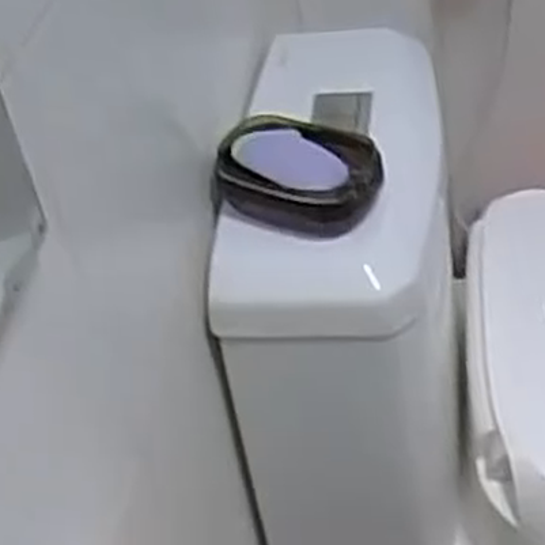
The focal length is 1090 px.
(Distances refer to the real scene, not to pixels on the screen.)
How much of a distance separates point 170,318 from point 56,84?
0.562m

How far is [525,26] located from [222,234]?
735 mm

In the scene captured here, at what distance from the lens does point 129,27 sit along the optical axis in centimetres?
120.6

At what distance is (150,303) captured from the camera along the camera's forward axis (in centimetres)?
80.0

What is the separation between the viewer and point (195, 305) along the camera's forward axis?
2.637 ft

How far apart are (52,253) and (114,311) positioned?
6.5 centimetres

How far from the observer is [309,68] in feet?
2.954

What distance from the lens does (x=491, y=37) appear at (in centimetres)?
132.7

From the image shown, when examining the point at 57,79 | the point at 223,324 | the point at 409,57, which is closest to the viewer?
the point at 223,324

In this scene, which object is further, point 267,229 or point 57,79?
point 57,79

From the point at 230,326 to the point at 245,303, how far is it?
20mm

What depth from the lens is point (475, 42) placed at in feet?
4.355

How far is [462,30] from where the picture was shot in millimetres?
1296

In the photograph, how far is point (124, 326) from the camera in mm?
803

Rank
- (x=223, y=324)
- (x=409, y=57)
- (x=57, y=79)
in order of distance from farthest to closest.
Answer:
(x=57, y=79), (x=409, y=57), (x=223, y=324)

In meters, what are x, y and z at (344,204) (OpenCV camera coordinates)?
(0.049, -0.046, 0.734)

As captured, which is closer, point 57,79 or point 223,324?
point 223,324

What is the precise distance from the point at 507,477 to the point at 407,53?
13.55 inches

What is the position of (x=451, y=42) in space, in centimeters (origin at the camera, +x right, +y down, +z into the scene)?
(22.1, -28.2, 131.3)

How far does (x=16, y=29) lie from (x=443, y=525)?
706 millimetres

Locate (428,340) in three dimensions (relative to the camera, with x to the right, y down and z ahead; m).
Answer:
(0.133, 0.057, 0.928)

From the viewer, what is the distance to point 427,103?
0.870 m

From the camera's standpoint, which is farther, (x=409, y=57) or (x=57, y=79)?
(x=57, y=79)
